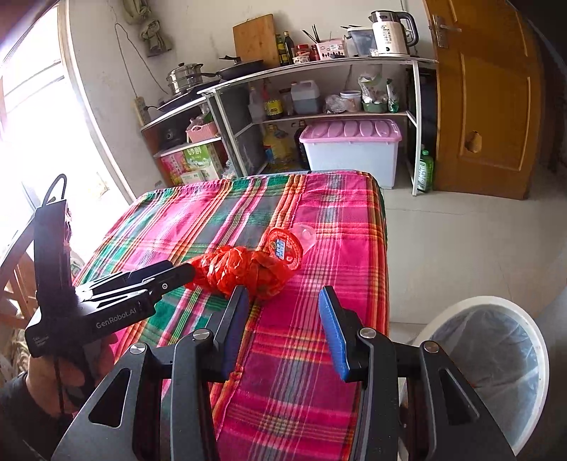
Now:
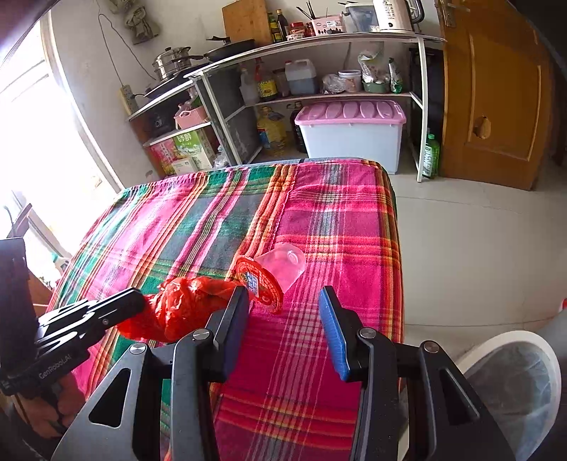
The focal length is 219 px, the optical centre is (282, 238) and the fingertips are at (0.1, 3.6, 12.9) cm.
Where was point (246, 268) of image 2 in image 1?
[272, 242]
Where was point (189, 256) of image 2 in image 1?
[222, 239]
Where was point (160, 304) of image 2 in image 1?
[210, 268]
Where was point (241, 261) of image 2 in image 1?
[268, 239]
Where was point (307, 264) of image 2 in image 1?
[316, 240]
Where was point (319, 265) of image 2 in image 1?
[325, 241]
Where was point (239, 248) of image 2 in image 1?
[264, 232]
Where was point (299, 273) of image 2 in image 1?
[311, 245]
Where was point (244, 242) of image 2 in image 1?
[268, 228]
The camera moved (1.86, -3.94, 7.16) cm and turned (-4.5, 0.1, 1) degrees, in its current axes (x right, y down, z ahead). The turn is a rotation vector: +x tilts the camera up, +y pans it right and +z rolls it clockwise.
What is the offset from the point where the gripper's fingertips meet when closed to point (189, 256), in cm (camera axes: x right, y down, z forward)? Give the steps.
In image 1: (222, 239)
Lens distortion: small
Corrected for the turn = (222, 239) rotated by (4.5, -0.1, -1) degrees = (221, 223)
Shift in y = 223 - 256 = -33 px
Pixels from centre = 223 - 238 = -15 px
Depth = (focal length * move down - pixels from centre * move ahead) / shift = (219 * (-3.94) - (-15) * 7.16) / (-33) = (-862.86 - (-107.4)) / (-33) = -755.46 / (-33) = 22.9 cm
Right of the camera ≈ -10.4 cm
Down from the camera ≈ 2.0 cm
Offset = (right, down, depth) - fingertips = (-10.4, 2.0, 22.9) - (0.1, 3.6, 12.9) = (-10.5, -1.6, 10.0) cm
Between the fingers? no
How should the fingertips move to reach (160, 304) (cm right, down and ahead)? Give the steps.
In image 1: (210, 268)
Lens distortion: too large to triangulate
Depth by eye ≈ 13.2 cm
Right of the camera ≈ -8.6 cm
Down from the camera ≈ 4.7 cm
Offset = (right, down, depth) - fingertips = (-8.6, 4.7, 13.2) - (0.1, 3.6, 12.9) = (-8.7, 1.1, 0.3) cm
Between the fingers? no
